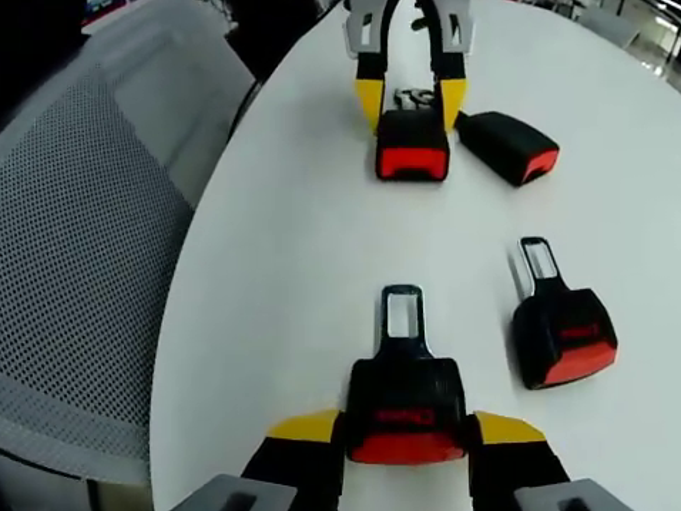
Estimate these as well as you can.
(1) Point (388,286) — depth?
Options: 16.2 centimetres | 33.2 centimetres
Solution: 16.2 centimetres
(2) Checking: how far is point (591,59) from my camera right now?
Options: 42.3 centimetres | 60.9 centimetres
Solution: 42.3 centimetres
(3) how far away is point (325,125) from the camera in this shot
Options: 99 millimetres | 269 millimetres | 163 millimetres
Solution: 269 millimetres
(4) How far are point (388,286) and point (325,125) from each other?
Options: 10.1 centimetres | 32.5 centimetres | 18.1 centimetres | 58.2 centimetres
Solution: 18.1 centimetres
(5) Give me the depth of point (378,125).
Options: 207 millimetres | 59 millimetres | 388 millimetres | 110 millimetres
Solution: 207 millimetres
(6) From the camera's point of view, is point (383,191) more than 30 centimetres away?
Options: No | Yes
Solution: No
